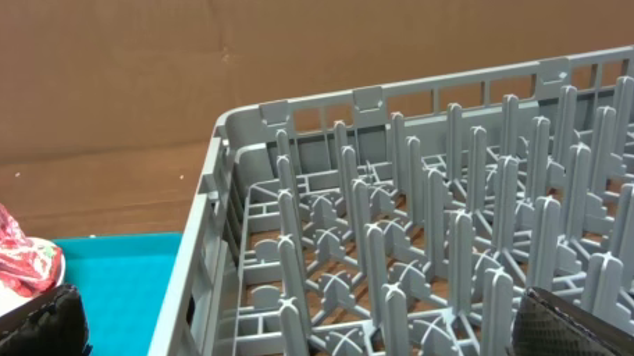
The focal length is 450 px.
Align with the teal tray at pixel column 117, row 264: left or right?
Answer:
Left, that's it.
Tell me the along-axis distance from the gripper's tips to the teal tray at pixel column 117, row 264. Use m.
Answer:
Something like 0.262 m.
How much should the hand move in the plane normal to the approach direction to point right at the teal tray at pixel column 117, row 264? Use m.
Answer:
It's 0.170 m to the left and 0.204 m down in the gripper's frame.
